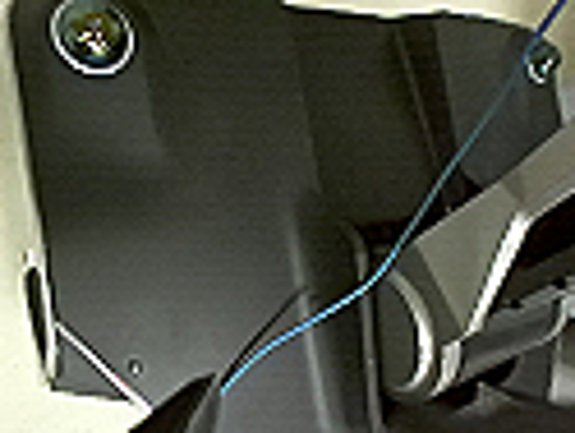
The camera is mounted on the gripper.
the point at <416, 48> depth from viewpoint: 48.9 centimeters
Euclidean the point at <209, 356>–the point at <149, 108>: 19.2 centimeters
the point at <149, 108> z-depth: 31.1 centimeters
